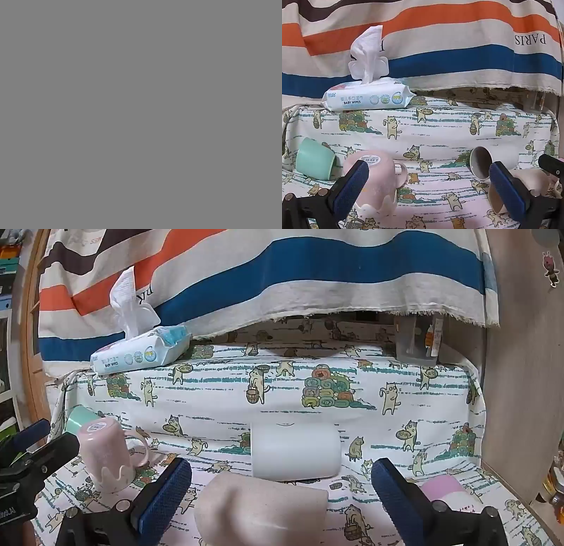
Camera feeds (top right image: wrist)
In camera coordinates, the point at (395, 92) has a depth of 30.6 centimetres.
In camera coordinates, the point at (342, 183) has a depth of 7.2 centimetres.
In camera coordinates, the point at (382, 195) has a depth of 18.0 centimetres.
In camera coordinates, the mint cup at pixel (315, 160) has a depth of 24.1 centimetres.
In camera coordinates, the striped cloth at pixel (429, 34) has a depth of 34.1 centimetres.
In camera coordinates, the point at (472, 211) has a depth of 19.9 centimetres.
